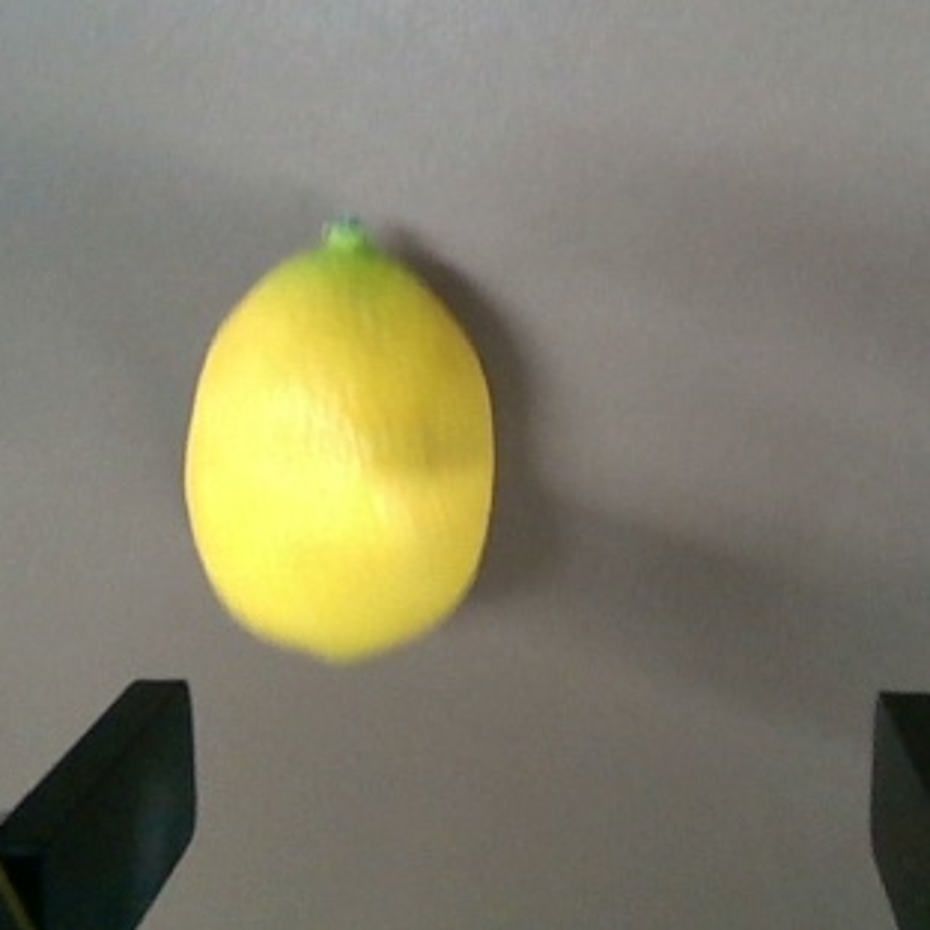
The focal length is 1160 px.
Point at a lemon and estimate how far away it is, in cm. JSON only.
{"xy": [338, 484], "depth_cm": 20.7}
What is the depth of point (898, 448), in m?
0.272
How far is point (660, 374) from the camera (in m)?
0.271
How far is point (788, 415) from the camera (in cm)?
27.2
